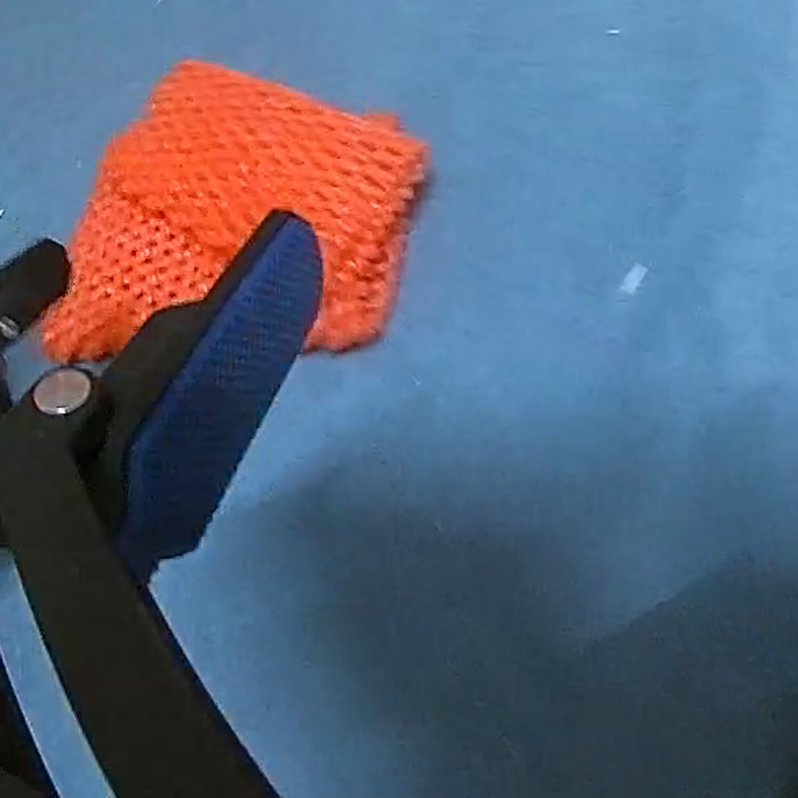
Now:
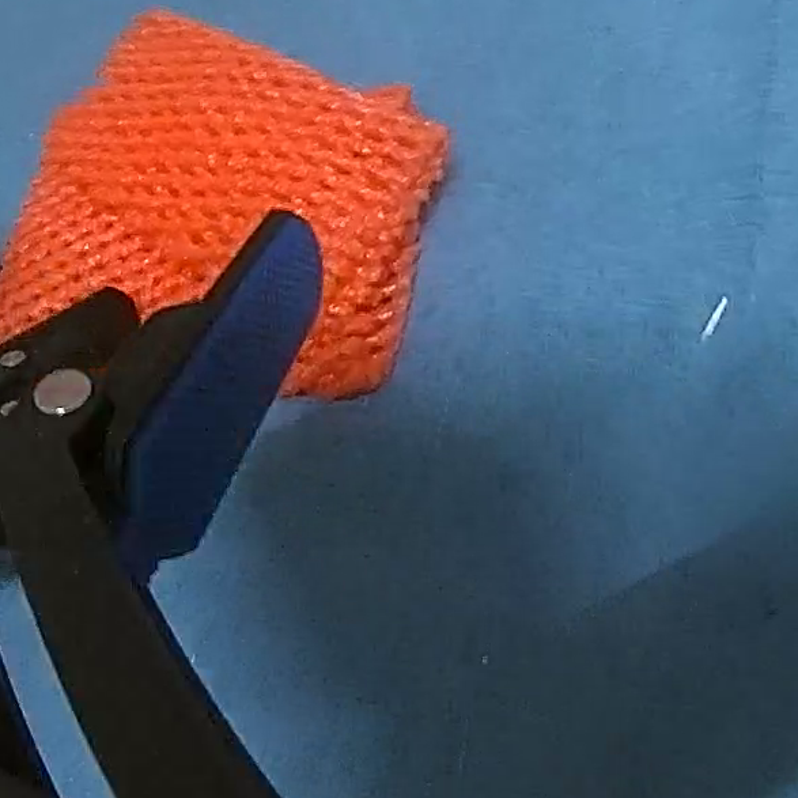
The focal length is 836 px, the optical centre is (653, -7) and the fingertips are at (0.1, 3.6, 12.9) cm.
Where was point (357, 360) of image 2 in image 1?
[357, 319]
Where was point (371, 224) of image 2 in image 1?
[369, 213]
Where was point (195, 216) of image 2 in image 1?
[231, 213]
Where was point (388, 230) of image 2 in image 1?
[381, 218]
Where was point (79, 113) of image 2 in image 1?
[130, 140]
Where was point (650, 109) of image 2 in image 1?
[592, 125]
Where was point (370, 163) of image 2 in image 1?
[367, 168]
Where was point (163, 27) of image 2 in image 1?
[195, 71]
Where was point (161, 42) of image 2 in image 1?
[194, 82]
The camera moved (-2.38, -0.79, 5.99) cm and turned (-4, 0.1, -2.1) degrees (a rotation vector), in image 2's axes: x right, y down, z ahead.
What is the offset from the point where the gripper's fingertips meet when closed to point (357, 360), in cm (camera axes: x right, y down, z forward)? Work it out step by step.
Same point in image 1: (357, 319)
Lens distortion: large, but it mostly cancels out here
Corrected for the turn = (357, 319) rotated by (4, -0.1, 2.1) degrees = (352, 243)
Disparity in y = 243 - 360 = -117 px
Pixels from centre = 243 - (-7) = 250 px
Depth = (focal length × move down - pixels from centre × move ahead) / disparity = (836 × (-0.79) - 250 × 5.99) / (-117) = (-660.44 - 1497.5) / (-117) = -2157.94 / (-117) = 18.4 cm
Right of the camera ≈ -7.4 cm
Down from the camera ≈ 9.2 cm
Offset = (right, down, depth) - fingertips = (-7.4, 9.2, 18.4) - (0.1, 3.6, 12.9) = (-7.5, 5.6, 5.5) cm
Would closing now pinch that exact spot? no
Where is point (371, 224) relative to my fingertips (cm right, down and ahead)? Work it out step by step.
Same point in image 1: (369, 213)
Lens distortion: large, but it mostly cancels out here
Corrected for the turn = (369, 213) rotated by (4, -0.1, 2.1) degrees = (365, 141)
Disparity in y = 141 - 224 = -83 px
Pixels from centre = 141 - (-7) = 148 px
Depth = (focal length × move down - pixels from centre × move ahead) / disparity = (836 × (-0.79) - 148 × 5.99) / (-83) = (-660.44 - 886.52) / (-83) = -1546.96 / (-83) = 18.6 cm
Right of the camera ≈ -6.8 cm
Down from the camera ≈ 5.5 cm
Offset = (right, down, depth) - fingertips = (-6.8, 5.5, 18.6) - (0.1, 3.6, 12.9) = (-6.9, 1.9, 5.7) cm
Would closing now pinch that exact spot? no
